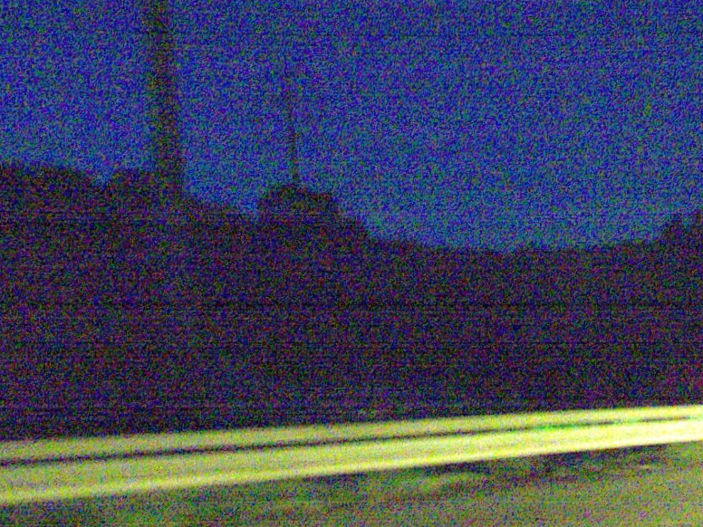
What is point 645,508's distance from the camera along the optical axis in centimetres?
912

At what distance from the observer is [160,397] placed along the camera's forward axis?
5839 cm

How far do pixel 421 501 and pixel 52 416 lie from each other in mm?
44409

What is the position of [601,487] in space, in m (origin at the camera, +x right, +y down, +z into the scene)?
(3.16, 2.70, 10.86)

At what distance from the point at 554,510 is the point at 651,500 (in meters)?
1.33

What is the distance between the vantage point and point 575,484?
36.4 ft

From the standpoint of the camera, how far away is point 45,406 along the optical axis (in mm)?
49554

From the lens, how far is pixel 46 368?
158 ft

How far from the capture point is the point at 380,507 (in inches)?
381

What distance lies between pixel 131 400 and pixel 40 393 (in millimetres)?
7945

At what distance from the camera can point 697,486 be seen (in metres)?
10.8

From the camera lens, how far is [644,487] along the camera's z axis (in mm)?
10804

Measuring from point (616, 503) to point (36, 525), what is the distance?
656 cm

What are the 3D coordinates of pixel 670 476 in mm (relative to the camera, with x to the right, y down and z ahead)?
(4366, 2785, 11718)

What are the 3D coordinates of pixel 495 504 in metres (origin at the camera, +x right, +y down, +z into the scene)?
(1.60, 2.56, 9.63)

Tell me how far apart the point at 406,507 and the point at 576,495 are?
2120 millimetres

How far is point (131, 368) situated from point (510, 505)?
4854 centimetres

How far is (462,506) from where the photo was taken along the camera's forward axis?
31.2 ft
